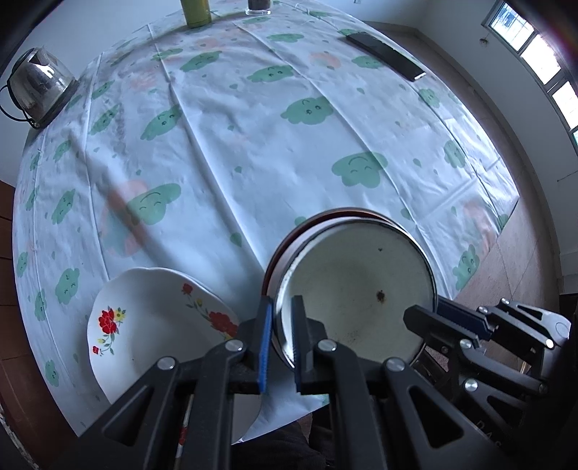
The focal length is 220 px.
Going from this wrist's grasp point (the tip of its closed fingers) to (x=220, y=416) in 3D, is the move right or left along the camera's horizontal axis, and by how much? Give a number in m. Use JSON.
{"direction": "left", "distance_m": 0.017}

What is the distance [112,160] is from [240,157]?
183 millimetres

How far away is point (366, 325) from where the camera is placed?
0.516 feet

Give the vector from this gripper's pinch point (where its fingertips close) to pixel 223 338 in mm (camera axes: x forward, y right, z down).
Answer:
(27, -46, 36)

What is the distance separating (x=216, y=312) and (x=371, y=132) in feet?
0.836

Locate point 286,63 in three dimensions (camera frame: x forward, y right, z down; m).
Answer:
(0.246, 0.006, -0.274)

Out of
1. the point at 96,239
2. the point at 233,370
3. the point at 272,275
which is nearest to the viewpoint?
the point at 233,370

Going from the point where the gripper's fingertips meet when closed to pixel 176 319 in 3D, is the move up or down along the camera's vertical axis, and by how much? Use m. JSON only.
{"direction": "down", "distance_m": 0.030}

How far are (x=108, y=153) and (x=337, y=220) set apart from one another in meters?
0.308

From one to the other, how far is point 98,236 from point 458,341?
1.120 ft

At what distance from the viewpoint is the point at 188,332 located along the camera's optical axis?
0.588 ft

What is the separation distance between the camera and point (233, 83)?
23.6 centimetres

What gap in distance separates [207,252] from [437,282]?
0.245 meters

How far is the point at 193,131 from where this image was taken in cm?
22.0

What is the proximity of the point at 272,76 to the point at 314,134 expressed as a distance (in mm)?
123

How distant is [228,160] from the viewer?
21.5cm

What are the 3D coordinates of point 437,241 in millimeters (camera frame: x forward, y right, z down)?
(209, 178, -7)

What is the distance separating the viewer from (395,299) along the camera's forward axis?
14.9 cm

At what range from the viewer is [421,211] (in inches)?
8.44

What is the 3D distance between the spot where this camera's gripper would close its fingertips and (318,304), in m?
0.038

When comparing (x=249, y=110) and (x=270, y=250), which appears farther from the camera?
(x=249, y=110)

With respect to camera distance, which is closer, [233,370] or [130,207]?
[233,370]

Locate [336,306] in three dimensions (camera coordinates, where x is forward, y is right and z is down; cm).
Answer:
(15.9, 4.0, 4.4)

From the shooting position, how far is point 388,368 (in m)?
0.062

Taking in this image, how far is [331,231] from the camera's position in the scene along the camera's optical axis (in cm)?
12.8

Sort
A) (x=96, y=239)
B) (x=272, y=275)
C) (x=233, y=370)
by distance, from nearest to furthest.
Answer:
(x=233, y=370)
(x=272, y=275)
(x=96, y=239)

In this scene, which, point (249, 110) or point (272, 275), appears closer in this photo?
point (272, 275)
